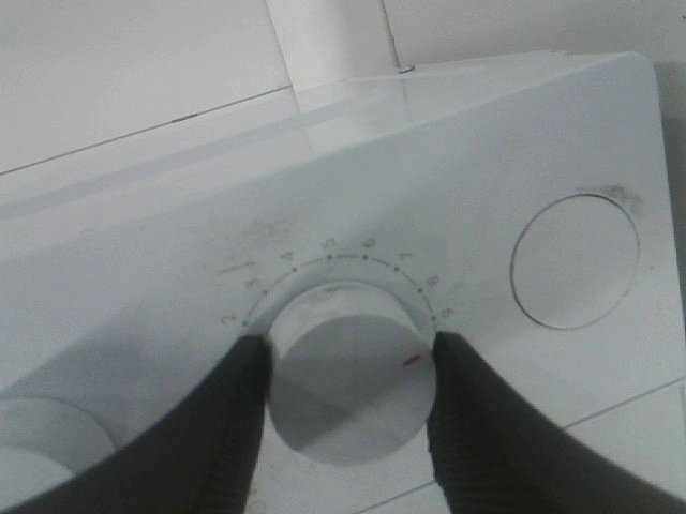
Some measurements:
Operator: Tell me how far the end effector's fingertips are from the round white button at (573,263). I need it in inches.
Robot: 2.5 in.
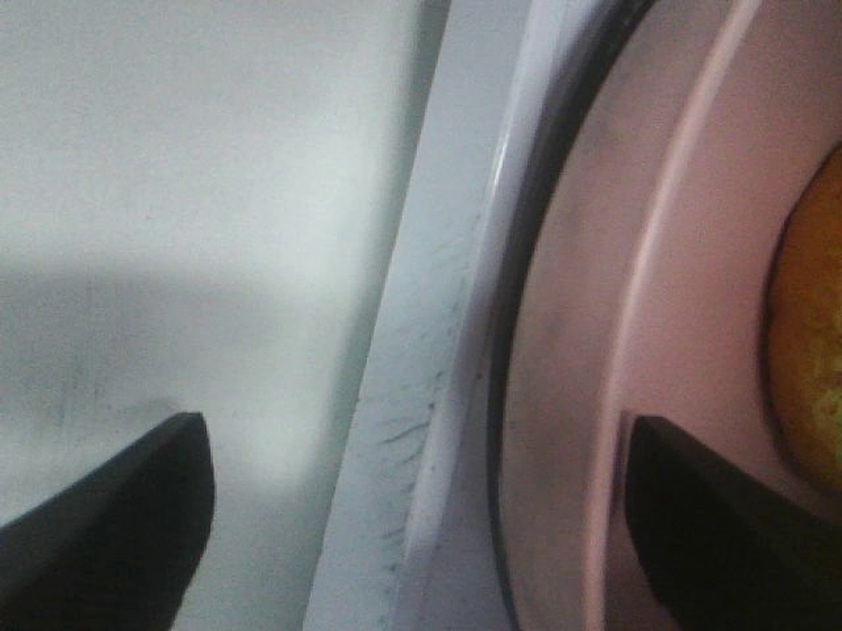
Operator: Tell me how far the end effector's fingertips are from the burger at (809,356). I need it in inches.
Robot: 3.5 in.
